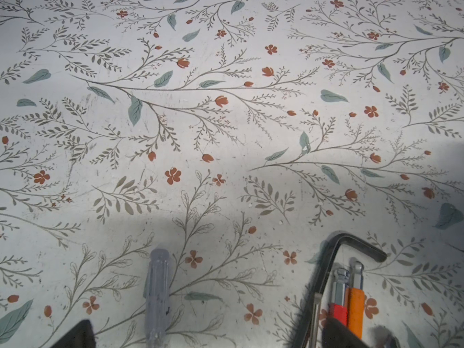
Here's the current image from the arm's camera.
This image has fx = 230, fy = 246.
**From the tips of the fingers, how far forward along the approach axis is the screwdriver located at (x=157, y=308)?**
59 mm ahead.

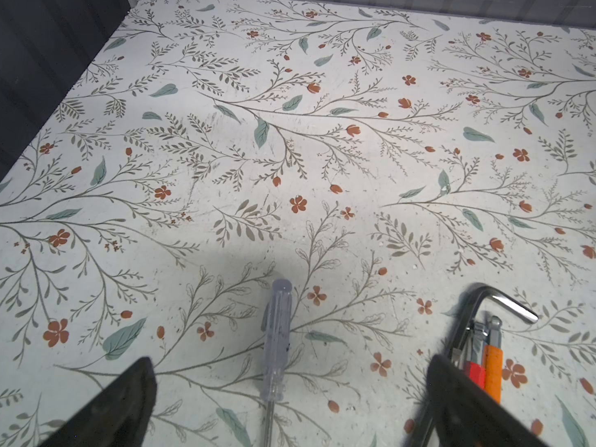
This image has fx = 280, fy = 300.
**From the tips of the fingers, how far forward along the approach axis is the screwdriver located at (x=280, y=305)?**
98 mm ahead.

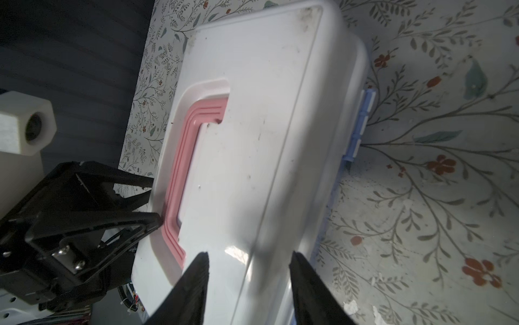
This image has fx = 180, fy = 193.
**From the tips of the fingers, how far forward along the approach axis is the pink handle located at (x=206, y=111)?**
86 mm ahead.

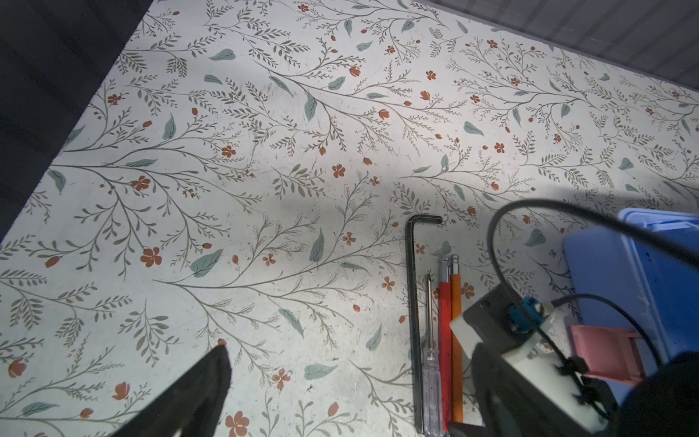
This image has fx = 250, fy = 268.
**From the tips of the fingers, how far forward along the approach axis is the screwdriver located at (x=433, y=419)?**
64 mm ahead.

